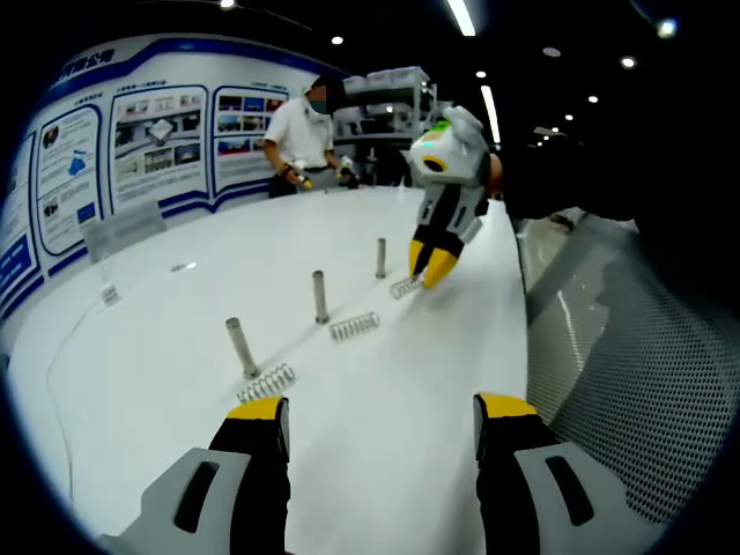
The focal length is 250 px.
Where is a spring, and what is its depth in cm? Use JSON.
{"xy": [342, 330], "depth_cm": 24.7}
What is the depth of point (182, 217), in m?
1.564
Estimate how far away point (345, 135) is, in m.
2.407
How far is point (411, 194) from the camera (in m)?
1.262
